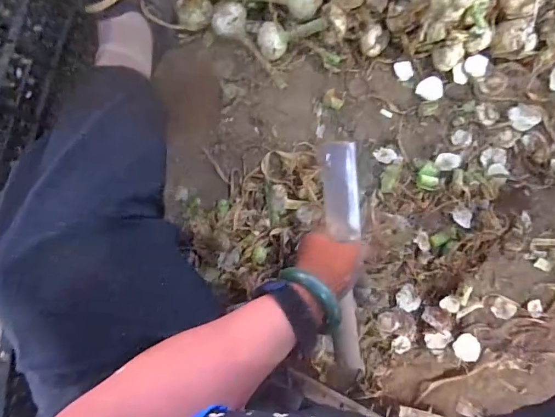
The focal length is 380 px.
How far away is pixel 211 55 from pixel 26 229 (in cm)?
38.5

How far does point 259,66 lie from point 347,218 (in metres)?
0.291

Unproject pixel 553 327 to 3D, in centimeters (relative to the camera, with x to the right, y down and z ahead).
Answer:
(40.5, 17.5, 56.5)

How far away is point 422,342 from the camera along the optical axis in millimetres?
564

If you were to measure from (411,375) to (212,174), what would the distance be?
0.418 metres

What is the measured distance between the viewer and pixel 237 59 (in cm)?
58.5

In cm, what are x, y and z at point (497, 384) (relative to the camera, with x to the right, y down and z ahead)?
(32.2, 25.9, 56.5)

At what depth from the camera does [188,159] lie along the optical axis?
57.7cm

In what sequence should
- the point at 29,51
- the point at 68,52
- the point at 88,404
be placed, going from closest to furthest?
the point at 88,404
the point at 29,51
the point at 68,52

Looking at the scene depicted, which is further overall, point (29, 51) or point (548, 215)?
point (548, 215)

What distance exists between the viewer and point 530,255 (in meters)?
0.564

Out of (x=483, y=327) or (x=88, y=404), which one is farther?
(x=483, y=327)

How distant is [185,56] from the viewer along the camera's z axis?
0.581 metres

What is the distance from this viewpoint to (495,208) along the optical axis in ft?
1.882

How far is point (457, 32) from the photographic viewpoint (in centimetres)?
53.3

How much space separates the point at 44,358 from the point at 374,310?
41.4 centimetres

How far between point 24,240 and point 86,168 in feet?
0.270

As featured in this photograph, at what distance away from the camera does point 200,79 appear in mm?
580

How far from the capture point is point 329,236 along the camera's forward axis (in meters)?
0.406

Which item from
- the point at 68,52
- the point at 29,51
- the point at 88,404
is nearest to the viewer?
the point at 88,404

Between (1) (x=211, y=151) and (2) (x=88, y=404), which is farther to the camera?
(1) (x=211, y=151)

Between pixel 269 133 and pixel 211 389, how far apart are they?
376mm

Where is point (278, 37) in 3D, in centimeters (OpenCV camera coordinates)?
(0.1, -24.3, 54.9)
